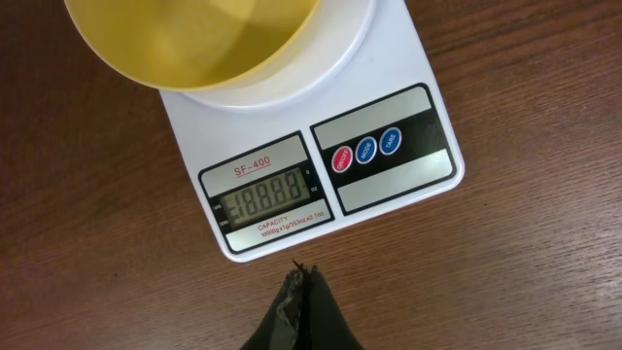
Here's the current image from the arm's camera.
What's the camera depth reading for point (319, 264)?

8.0 in

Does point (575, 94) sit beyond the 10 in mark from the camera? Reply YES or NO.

NO

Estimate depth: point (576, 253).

7.2 in

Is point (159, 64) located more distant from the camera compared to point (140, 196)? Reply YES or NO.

NO

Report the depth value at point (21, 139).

9.2 in

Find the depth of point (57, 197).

9.0 in

